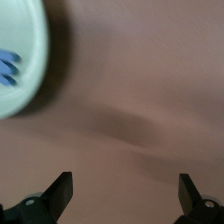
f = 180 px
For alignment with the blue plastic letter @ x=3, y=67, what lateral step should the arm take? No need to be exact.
left by 13 centimetres

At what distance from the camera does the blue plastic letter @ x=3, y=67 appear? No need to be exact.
approx. 19 centimetres

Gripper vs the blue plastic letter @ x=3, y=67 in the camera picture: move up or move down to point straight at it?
up

